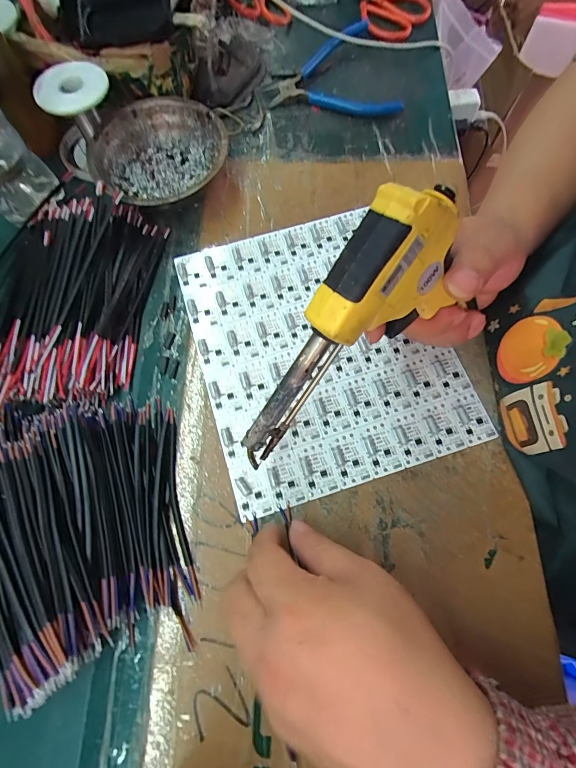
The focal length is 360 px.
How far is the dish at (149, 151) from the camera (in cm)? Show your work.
Endpoints: (87, 151), (227, 151)
True span ≈ 13.8 cm
Apparent span = 227 - 87 = 140 px
Distance = focal length * true span / apparent span = 360 * 13.8 / 140 = 35.5 cm
